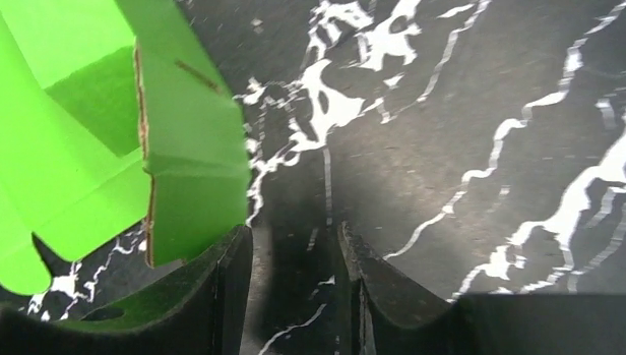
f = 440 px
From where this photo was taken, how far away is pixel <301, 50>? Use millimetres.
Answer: About 179 mm from the camera.
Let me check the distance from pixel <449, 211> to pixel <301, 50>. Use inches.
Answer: It's about 3.4 in.
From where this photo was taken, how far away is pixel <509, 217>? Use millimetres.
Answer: Estimated at 170 mm.
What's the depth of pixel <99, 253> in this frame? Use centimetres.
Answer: Somewhere near 18.3 cm.
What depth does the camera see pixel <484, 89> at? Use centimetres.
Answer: Estimated at 17.2 cm.
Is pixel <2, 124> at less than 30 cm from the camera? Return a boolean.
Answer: true
